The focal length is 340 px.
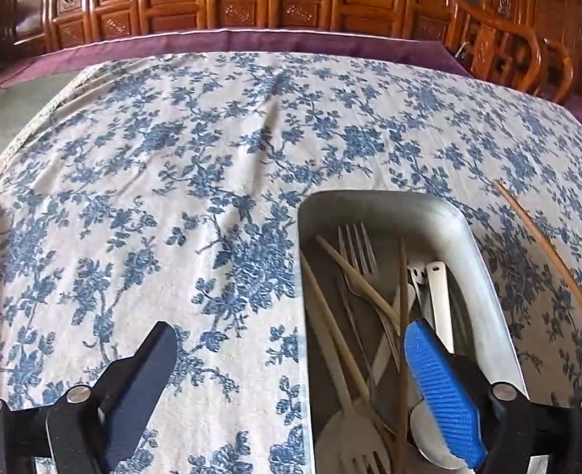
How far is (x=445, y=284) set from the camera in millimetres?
221

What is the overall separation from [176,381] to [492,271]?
10.35 inches

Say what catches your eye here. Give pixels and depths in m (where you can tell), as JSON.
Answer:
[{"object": "blue-flowered cloth", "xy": [161, 202], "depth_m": 0.285}, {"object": "dark brown chopstick", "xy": [401, 356]}, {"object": "grey metal tray", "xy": [472, 271], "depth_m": 0.206}]

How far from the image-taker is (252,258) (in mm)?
255

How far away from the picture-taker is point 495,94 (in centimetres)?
52.1

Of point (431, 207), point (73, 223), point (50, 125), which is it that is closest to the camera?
point (431, 207)

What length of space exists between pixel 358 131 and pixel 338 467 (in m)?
0.339

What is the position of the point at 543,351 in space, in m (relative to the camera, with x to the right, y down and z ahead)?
(0.204, 0.093, 0.206)

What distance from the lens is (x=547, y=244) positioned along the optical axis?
278 millimetres

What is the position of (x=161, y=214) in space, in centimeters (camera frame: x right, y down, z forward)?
(-11.3, -2.0, 27.9)

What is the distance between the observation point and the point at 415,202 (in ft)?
0.766

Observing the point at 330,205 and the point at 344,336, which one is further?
the point at 330,205

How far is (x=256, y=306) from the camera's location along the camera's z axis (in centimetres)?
22.9

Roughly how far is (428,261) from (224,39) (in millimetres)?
960

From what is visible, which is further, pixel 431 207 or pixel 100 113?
pixel 100 113

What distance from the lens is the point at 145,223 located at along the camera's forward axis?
0.893ft

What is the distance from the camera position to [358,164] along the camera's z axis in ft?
1.100

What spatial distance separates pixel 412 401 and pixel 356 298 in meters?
0.083
